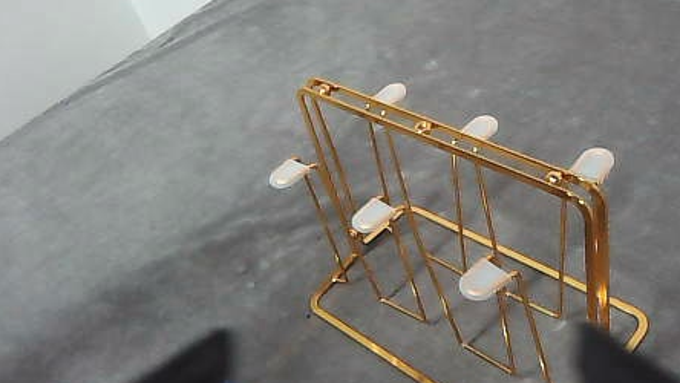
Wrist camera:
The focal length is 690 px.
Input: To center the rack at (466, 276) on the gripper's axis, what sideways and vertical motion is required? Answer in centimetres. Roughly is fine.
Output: 3 centimetres right, 10 centimetres down.
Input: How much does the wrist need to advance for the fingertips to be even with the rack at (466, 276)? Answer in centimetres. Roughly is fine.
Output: 20 centimetres.
